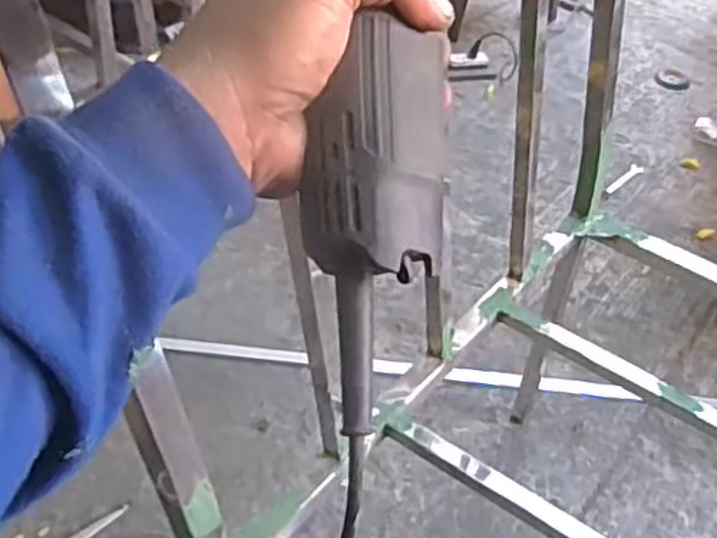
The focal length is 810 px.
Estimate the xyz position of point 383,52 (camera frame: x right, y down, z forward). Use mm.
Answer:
(12, -84, 321)

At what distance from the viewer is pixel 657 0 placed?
2.627 metres

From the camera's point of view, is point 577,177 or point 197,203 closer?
point 197,203

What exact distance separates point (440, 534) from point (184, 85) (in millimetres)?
1000

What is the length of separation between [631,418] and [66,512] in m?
0.871

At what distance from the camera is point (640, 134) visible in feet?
6.457

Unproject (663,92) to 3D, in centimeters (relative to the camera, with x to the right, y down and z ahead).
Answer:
(84.0, -48.4, 212.1)

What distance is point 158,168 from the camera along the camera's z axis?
0.283 m

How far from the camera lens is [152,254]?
11.32 inches

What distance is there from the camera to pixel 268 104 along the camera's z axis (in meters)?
0.303

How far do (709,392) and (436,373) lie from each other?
2.640 feet

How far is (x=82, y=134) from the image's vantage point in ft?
0.931

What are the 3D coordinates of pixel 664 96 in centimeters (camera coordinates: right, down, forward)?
(83.6, -46.8, 210.1)

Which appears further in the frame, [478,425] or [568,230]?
[478,425]

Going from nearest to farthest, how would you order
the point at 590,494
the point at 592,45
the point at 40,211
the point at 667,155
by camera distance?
the point at 40,211 < the point at 592,45 < the point at 590,494 < the point at 667,155

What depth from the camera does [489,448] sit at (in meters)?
1.267

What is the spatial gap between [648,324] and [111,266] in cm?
136.4

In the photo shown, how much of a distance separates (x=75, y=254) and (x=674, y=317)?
1.414m

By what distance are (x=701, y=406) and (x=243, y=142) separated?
0.620 meters

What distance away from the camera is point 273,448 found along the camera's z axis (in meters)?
1.273

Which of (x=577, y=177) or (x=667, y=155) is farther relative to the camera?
(x=667, y=155)

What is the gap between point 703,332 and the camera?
1458mm

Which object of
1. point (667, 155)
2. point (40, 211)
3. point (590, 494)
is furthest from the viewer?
point (667, 155)
